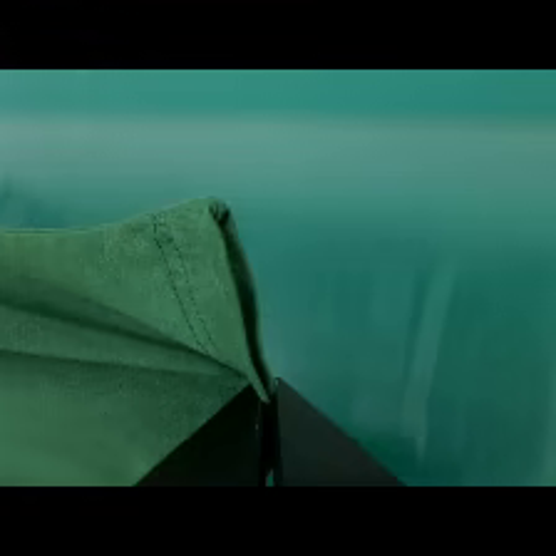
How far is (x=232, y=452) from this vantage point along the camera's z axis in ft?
0.38

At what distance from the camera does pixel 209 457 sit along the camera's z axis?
4.50 inches

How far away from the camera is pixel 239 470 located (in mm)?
110

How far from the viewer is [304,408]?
0.464 ft

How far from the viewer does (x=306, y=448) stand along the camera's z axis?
0.388 feet

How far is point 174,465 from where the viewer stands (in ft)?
0.36

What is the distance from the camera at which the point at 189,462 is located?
112 mm

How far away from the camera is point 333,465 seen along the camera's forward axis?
0.11 meters

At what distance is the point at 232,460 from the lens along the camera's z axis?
0.11m
